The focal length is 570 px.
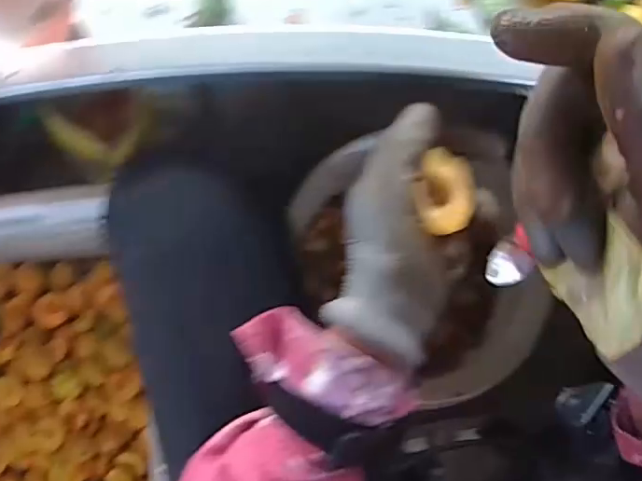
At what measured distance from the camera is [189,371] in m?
0.297

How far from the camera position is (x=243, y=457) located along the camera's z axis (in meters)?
0.276

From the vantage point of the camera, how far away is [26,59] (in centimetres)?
29.7

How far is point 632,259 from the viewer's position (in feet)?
0.485

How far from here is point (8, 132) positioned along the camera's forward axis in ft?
2.269

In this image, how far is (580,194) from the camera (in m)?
0.168

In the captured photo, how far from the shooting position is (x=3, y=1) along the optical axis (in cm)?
27.2
